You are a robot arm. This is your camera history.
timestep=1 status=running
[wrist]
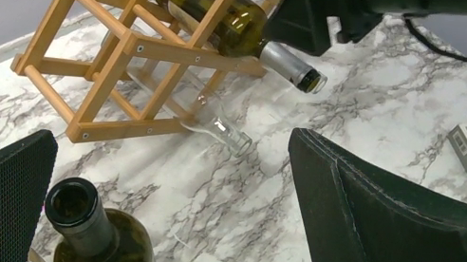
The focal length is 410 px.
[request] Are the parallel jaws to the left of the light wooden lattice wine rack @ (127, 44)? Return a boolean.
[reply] false
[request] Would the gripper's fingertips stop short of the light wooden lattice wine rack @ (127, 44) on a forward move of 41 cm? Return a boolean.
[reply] false
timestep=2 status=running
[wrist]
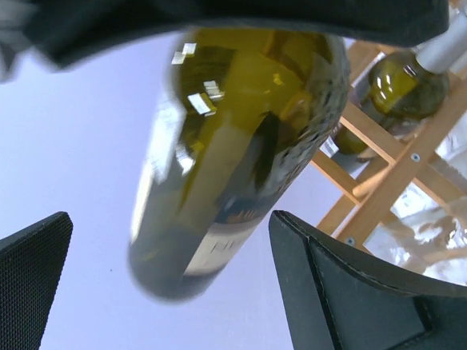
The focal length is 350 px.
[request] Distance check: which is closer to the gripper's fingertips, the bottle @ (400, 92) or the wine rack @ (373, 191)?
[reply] the wine rack
